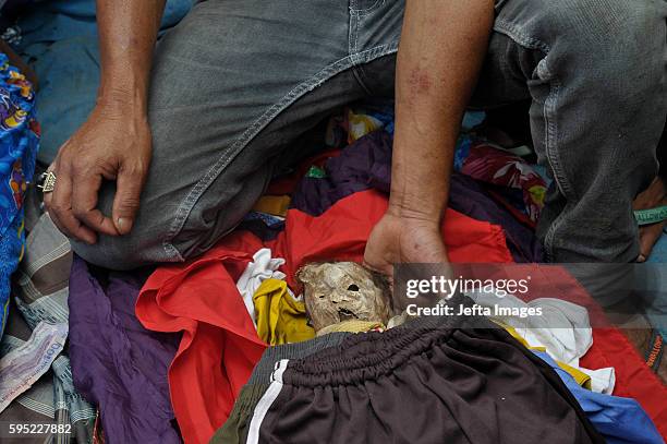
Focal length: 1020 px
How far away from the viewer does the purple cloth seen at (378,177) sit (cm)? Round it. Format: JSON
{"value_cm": 122}

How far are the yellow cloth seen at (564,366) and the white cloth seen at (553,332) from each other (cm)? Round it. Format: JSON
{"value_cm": 4}

